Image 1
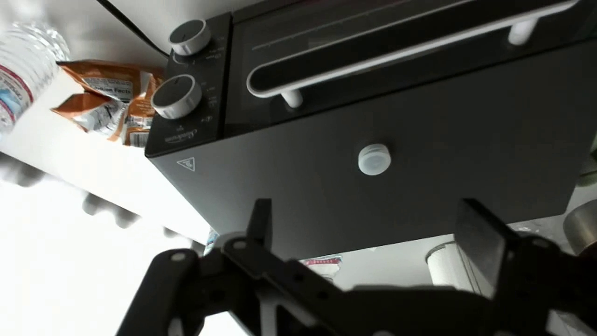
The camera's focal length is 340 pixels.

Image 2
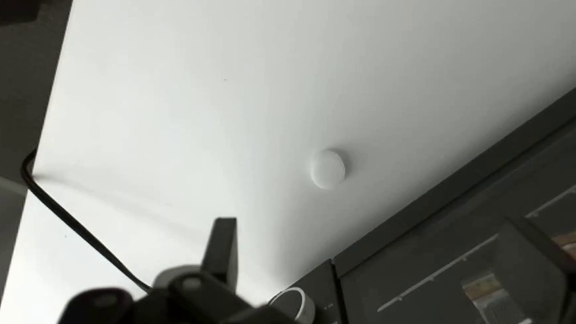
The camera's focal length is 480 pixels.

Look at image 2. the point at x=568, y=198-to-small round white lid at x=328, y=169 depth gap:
0.10 meters
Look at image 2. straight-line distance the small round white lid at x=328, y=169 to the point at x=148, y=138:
0.14 meters
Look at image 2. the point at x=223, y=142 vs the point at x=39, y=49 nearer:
the point at x=223, y=142
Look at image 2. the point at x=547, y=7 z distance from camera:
0.32 meters
